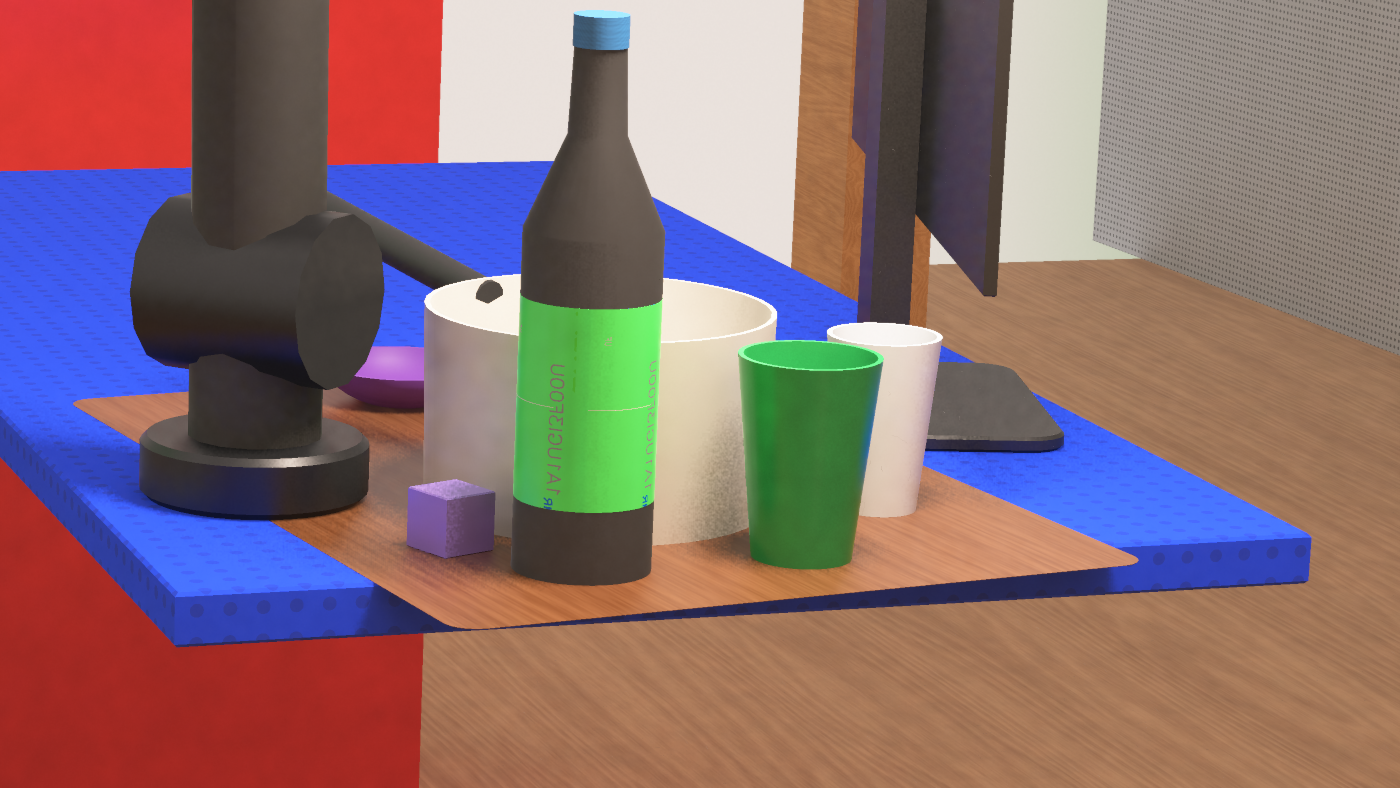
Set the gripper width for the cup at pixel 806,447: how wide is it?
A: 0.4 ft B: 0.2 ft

B

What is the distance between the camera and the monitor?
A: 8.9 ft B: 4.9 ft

A

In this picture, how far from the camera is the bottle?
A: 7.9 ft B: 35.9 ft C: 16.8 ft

A

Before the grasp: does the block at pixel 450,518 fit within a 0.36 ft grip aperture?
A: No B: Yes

B

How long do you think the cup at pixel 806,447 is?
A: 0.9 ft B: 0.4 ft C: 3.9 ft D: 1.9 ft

B

